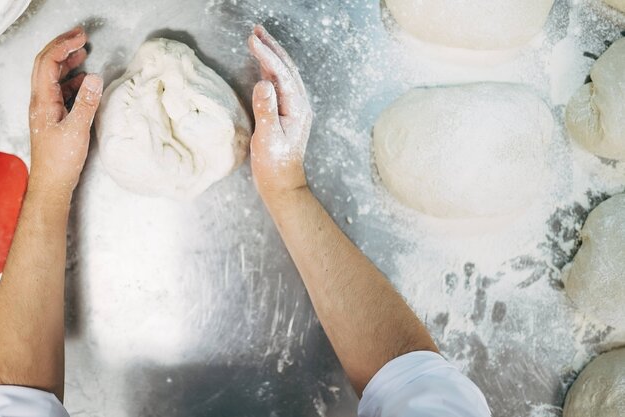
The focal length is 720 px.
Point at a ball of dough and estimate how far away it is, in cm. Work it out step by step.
Pixel: (465, 149)
Endpoints: (375, 153), (549, 143)
Size in the image = √((549 − 375)² + (153 − 143)²) = 174 px
Actual size ≈ 18.9 cm
Depth = focal length × actual size ÷ size in the image = 720 × 18.9 ÷ 174 = 78.2 cm
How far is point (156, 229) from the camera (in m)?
0.828
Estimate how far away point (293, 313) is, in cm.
83.7
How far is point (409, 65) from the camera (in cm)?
83.7
